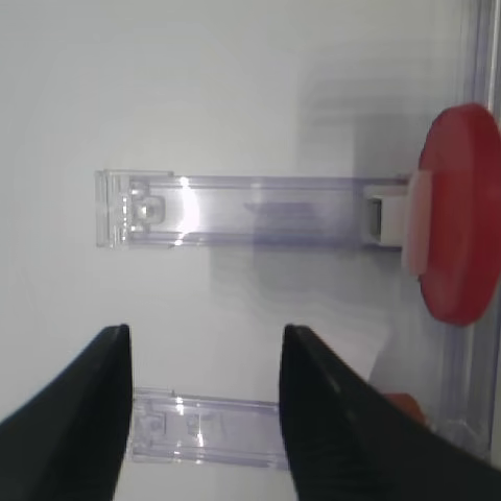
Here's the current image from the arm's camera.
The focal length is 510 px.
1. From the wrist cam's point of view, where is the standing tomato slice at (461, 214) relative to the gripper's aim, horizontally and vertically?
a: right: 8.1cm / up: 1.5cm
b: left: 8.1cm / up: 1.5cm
a
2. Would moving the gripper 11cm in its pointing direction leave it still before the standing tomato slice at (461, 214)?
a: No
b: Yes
a
